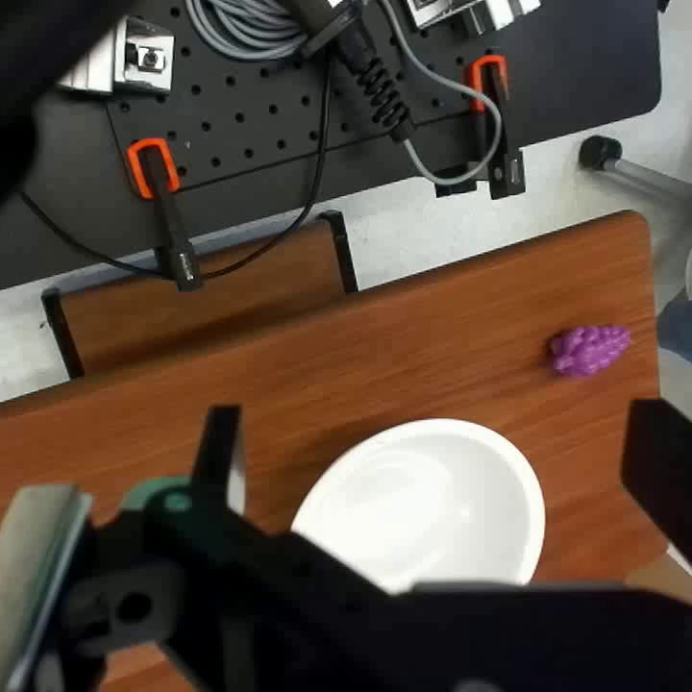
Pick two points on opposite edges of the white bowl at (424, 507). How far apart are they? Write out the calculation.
Actual span: about 19.4 cm
Edges: (297, 514), (542, 497)
Span in pixels = sqrt((542 - 297)^2 + (514 - 497)^2) = 246 px
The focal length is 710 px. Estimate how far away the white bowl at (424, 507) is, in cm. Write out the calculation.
Distance = focal length * actual span / span in pixels = 710 * 19.4 / 246 = 56.0 cm
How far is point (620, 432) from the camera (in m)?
0.639
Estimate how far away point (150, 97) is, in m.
0.499
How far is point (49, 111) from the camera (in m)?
0.488
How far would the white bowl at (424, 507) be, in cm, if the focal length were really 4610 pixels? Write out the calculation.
Distance = focal length * actual span / span in pixels = 4610 * 19.4 / 246 = 363.6 cm
